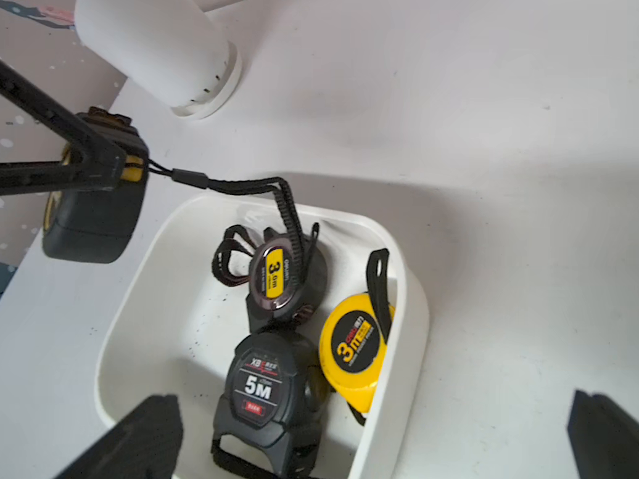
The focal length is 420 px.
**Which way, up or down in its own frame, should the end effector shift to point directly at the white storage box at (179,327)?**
down

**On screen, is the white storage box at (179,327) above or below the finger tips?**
Above.

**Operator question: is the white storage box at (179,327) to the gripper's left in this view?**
Yes.

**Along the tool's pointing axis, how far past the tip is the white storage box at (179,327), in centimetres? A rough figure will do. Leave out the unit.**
21

